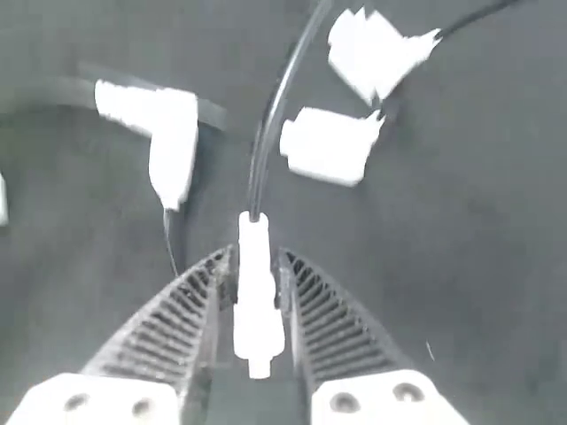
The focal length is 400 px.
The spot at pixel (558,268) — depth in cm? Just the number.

28.3

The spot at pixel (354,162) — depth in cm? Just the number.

25.4

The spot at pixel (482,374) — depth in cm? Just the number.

26.7

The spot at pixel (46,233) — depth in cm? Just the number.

24.1

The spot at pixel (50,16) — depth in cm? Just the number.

25.5

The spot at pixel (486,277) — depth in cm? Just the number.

27.5

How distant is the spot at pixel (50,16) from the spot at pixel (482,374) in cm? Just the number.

36.3

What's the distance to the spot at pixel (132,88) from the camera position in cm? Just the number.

25.6

